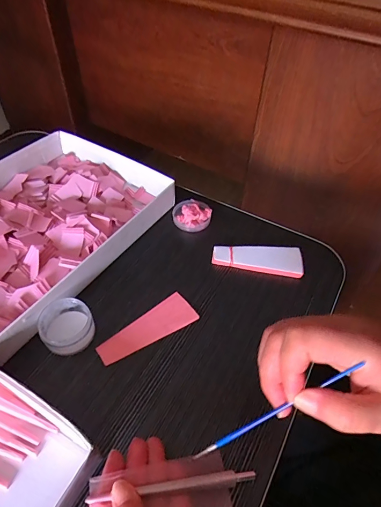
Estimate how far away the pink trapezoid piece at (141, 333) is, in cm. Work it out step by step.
Edge pixels: (102, 363), (189, 304)
Physical span ≈ 11.2 cm
Span in the image = sqrt((189 - 102)^2 + (363 - 304)^2) = 105 px
Focal length ≈ 340 px
Distance from the camera = focal length * physical span / span in the image = 340 * 11.2 / 105 = 36.3 cm
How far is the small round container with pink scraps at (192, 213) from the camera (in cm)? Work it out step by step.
Edge pixels: (172, 215), (211, 215)
Physical span ≈ 5.4 cm
Span in the image = 211 - 172 = 39 px
Distance from the camera = focal length * physical span / span in the image = 340 * 5.4 / 39 = 47.1 cm
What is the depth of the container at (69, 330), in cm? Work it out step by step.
Edge pixels: (66, 297), (66, 356)
Physical span ≈ 5.9 cm
Span in the image = 356 - 297 = 59 px
Distance from the camera = focal length * physical span / span in the image = 340 * 5.9 / 59 = 34.0 cm
